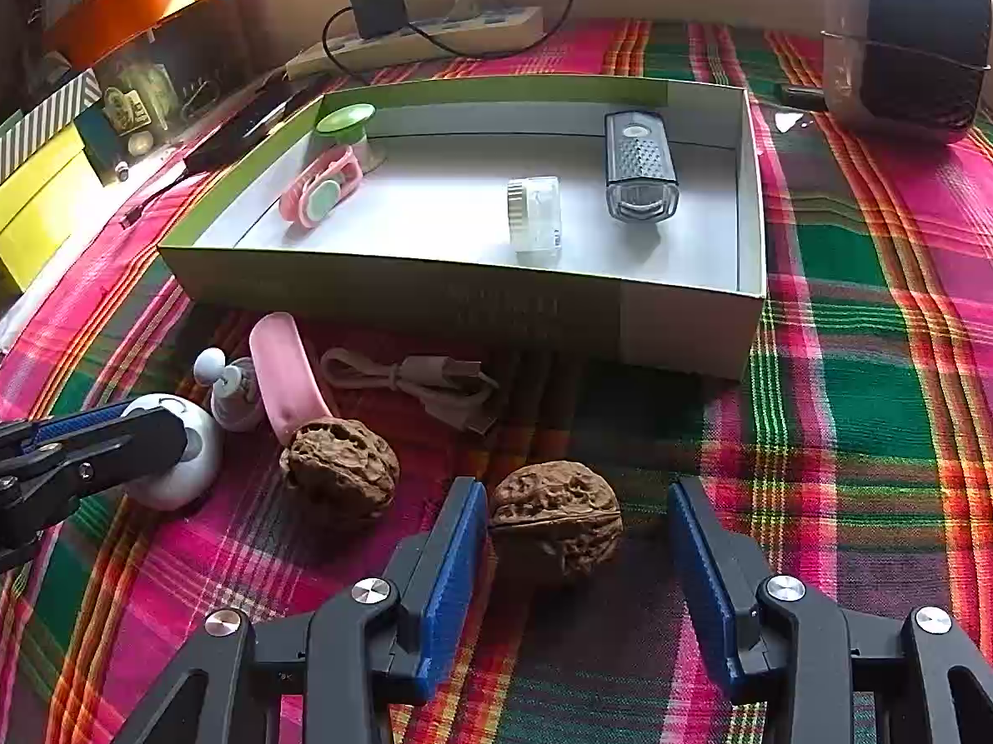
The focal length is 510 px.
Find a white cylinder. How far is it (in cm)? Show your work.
Position in the image: (534, 213)
Edges: (508, 221), (560, 218)
Apparent span = √((560 - 508)² + (221 - 218)²) = 52 px
Actual span ≈ 1.8 cm
Depth = focal length · actual span / apparent span = 510 · 1.8 / 52 = 17.7 cm
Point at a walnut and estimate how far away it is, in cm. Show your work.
Position in the image: (554, 529)
Edges: (490, 531), (622, 515)
Apparent span = √((622 - 490)² + (531 - 515)²) = 133 px
Actual span ≈ 2.9 cm
Depth = focal length · actual span / apparent span = 510 · 2.9 / 133 = 11.1 cm
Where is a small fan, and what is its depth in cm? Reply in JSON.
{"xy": [909, 37], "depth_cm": 19.6}
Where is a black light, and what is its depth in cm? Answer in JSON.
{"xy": [640, 162], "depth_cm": 18.5}
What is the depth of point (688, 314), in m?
0.132
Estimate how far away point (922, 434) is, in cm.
13.0
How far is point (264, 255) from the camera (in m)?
0.153
